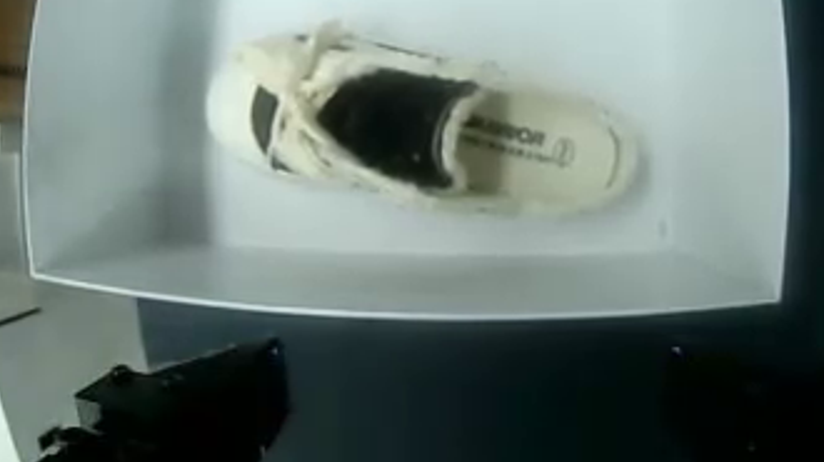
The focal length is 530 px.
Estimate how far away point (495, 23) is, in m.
0.342
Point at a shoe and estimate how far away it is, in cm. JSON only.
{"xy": [338, 108], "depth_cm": 27.4}
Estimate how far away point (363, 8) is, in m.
0.342
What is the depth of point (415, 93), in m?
0.264
